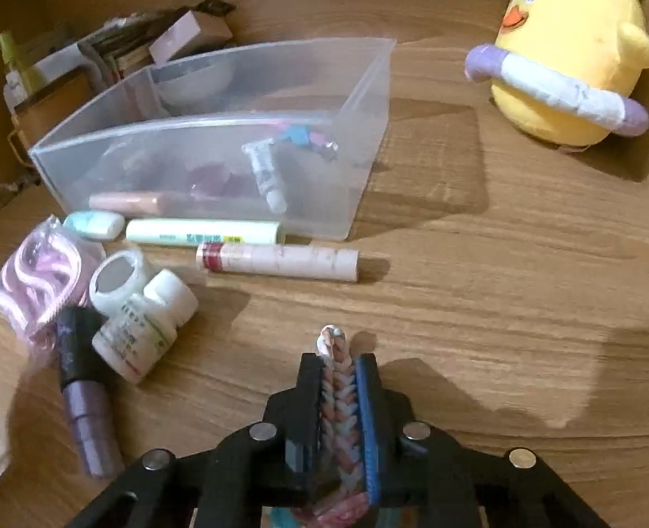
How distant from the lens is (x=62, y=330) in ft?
0.422

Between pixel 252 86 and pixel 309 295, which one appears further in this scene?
pixel 252 86

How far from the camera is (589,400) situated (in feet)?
0.343

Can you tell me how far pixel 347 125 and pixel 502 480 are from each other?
5.32 inches

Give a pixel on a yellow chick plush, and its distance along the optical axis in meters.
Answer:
(569, 67), 0.156 meters

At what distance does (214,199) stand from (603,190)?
274mm

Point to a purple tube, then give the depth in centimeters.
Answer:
[83,395], 11.0 centimeters

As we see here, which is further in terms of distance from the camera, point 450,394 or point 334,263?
point 334,263

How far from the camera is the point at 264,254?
164 mm

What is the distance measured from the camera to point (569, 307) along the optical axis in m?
0.136

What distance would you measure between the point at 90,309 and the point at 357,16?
0.370m

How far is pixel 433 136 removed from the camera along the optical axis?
0.253m

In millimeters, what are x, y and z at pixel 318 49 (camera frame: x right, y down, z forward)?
(-6, -175, 241)

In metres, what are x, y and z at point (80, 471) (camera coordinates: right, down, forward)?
(-0.114, 0.093, 0.106)

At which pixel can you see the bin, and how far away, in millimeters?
[228, 133], 146 millimeters

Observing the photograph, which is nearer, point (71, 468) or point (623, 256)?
point (71, 468)

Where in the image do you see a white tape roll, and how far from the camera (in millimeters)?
(117, 280), 153 millimeters

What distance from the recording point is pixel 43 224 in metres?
0.200

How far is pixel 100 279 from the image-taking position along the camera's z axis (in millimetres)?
154

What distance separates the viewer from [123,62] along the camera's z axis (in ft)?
0.959

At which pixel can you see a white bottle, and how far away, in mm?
(145,329), 129 mm

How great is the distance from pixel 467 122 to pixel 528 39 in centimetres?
10.3
